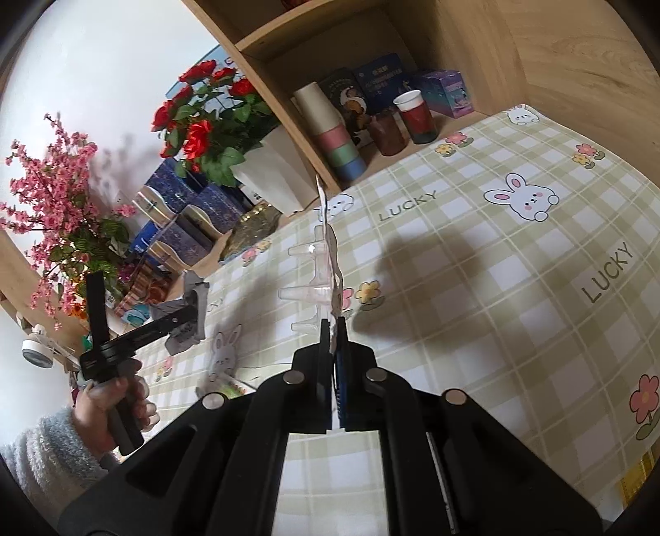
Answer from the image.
**In terms of distance to the camera, which is greater: the surface at x=427, y=184 or the surface at x=410, y=62?**
The surface at x=410, y=62

**distance from camera to the surface at x=131, y=165 in mm?**
Roughly 714 mm

**Which is nearer to us in this shot, the surface at x=341, y=64 or the surface at x=510, y=88?**
The surface at x=510, y=88

**If I'm looking through this camera, how far away is the surface at x=276, y=391 in mm?**
Roughly 71 mm

**From where this photo was taken, how far away is the surface at x=286, y=244 in mm?**
Roughly 454 mm

